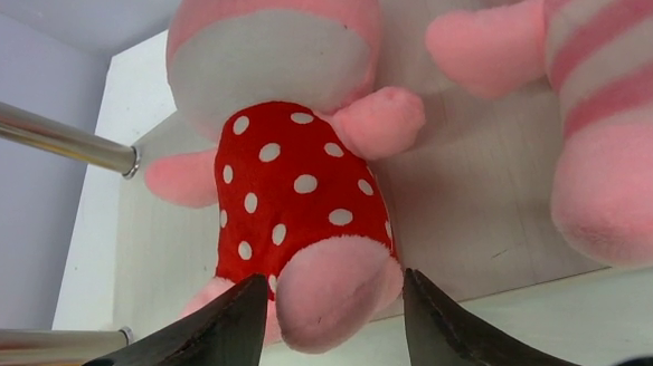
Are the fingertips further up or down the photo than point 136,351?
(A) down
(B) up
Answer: (B) up
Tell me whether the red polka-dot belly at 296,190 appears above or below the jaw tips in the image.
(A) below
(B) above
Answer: (B) above
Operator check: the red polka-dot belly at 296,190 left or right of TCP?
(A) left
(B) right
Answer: (A) left
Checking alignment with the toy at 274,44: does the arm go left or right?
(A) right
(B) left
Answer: (B) left
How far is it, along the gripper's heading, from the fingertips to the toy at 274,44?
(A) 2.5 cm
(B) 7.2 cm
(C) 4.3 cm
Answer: (B) 7.2 cm
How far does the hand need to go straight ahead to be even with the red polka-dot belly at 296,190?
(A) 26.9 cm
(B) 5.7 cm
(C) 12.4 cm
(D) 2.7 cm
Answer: (D) 2.7 cm
